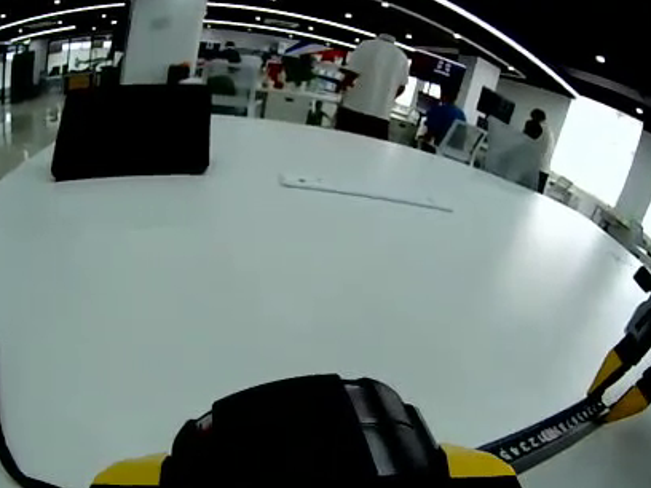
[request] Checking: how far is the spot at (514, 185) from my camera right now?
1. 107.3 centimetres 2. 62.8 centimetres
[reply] 1
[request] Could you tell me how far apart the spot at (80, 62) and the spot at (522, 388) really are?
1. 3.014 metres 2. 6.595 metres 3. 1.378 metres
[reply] 2
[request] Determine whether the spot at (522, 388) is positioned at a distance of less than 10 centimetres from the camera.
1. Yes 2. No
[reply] 2
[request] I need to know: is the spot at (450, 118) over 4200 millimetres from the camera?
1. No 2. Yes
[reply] 1
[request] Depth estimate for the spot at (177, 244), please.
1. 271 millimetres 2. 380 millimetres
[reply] 1
